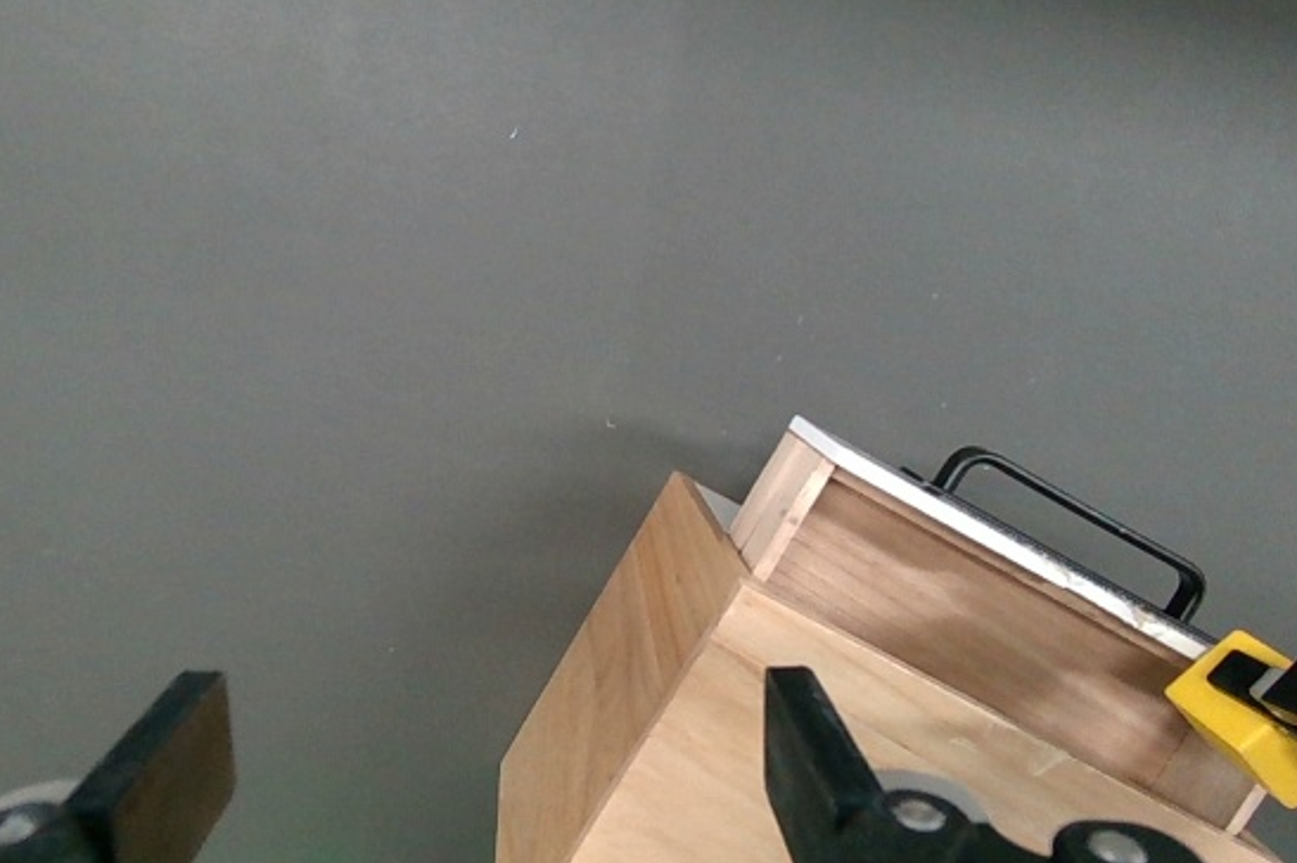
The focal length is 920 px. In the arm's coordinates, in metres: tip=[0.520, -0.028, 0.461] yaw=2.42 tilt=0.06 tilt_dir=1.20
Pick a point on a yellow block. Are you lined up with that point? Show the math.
Yellow block: at (1274, 757)
Where the gripper would land: (529, 377)
Offset right in the picture ~ 0.302 m
Offset up in the picture ~ -0.123 m
Picture right, in the arm's axes = (cos(yaw), sin(yaw)) = (cos(2.42), sin(2.42)) = (-0.751, 0.661)
Picture up, in the arm's axes = (-sin(yaw), cos(yaw)) = (-0.661, -0.751)
Move = offset right * picture right + offset up * picture up = 0.302 * (-0.751, 0.661) + (-0.123) * (-0.661, -0.751) = (-0.145, 0.292) m
Goal = tip + move = (0.520, -0.028) + (-0.145, 0.292) = (0.375, 0.264) m
Distance to move = sqrt((-0.145)**2 + 0.292**2) = 0.326 m
Lined up (within 0.02 m)? 0.326 >= 0.02, so no
